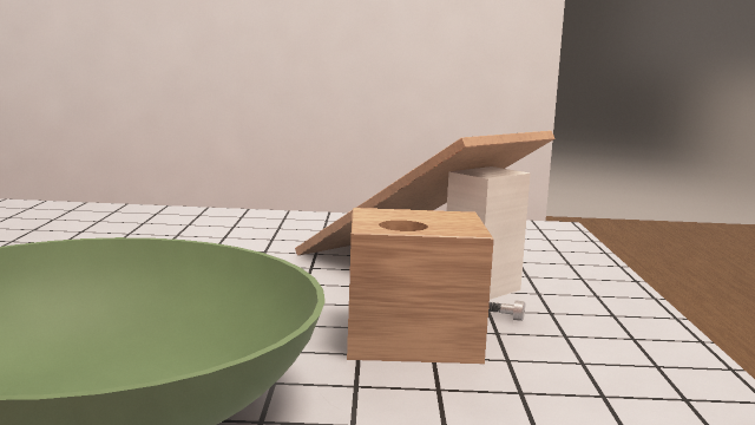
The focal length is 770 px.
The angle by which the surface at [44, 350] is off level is 29°.
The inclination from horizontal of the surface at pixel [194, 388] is 70°.
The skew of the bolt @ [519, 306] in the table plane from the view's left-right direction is 18°.
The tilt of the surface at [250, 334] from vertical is 51°.
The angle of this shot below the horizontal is 12°.
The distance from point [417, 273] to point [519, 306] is 0.10 meters.
